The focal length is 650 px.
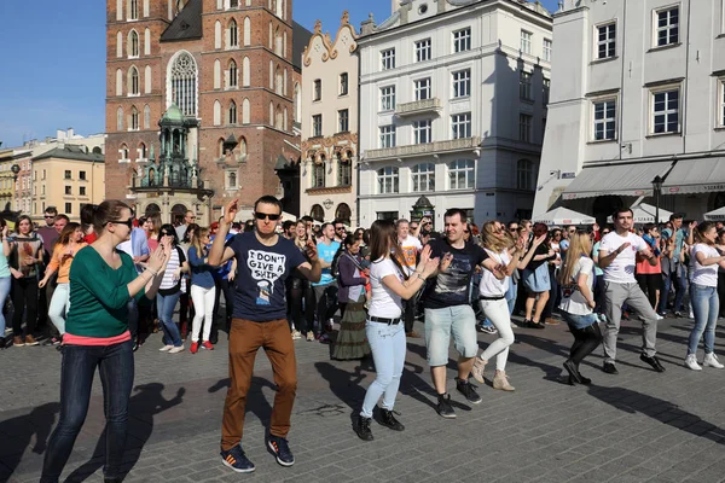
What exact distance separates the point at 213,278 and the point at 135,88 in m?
55.6

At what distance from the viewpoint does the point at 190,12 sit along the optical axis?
6103cm

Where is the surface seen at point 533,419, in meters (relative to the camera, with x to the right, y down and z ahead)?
(1.63, 1.70, 6.18)

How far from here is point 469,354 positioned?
661cm

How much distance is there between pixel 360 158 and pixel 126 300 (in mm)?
39958

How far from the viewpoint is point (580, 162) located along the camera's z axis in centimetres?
2986

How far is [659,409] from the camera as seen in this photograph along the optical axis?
257 inches

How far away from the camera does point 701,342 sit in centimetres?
1065

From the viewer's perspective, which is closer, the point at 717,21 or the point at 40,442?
the point at 40,442

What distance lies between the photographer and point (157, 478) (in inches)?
179

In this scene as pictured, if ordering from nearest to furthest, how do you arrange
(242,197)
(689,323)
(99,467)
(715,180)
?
1. (99,467)
2. (689,323)
3. (715,180)
4. (242,197)

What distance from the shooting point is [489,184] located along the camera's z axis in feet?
122

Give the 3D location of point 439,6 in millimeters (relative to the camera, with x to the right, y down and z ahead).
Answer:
(4670, -14303, 39375)

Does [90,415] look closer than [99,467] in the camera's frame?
No

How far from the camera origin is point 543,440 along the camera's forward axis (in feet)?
18.2

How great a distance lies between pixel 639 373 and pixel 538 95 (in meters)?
34.0

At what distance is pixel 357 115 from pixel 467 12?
1049cm

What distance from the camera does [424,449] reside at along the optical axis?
5.27 meters

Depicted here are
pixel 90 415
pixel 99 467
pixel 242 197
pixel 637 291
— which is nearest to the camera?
pixel 99 467

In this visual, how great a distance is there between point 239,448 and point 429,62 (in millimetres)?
37394

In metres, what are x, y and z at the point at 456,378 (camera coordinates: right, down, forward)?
(1.05, 1.54, 7.26)

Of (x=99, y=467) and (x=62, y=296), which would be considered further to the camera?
(x=62, y=296)

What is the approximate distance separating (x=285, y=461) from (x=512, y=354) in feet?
18.4
